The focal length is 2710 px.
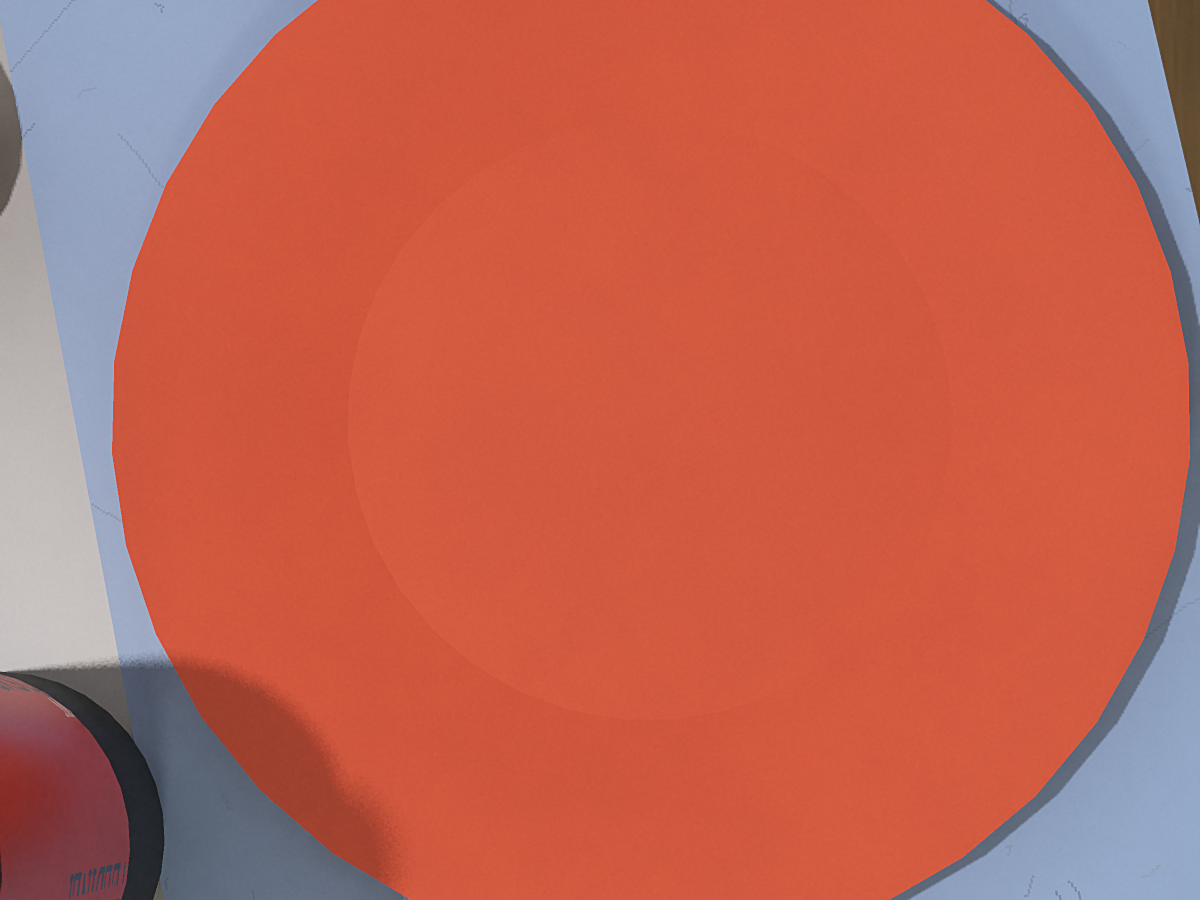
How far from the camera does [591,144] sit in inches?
24.45

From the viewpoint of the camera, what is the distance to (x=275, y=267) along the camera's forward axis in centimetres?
61.2

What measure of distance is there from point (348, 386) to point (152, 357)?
4.5 cm

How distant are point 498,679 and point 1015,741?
4.54 inches

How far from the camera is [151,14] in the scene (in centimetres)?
63.1

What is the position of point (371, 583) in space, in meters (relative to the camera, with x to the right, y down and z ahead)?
(-0.051, 0.030, 0.611)

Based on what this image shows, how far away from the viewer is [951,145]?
0.611 m

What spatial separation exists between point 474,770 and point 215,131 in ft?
0.505

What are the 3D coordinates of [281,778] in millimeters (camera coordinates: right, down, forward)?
(-70, 72, 593)

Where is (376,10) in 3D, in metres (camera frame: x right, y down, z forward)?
(-0.050, -0.099, 0.611)

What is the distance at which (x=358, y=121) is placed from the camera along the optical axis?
0.614 metres

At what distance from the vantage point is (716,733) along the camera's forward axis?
0.605m

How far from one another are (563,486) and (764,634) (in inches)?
2.21

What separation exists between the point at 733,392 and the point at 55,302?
157 millimetres

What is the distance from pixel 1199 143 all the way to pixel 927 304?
0.663m

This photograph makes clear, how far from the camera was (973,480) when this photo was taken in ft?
1.998

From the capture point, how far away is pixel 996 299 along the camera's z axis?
2.002 feet

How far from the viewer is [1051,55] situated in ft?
2.049
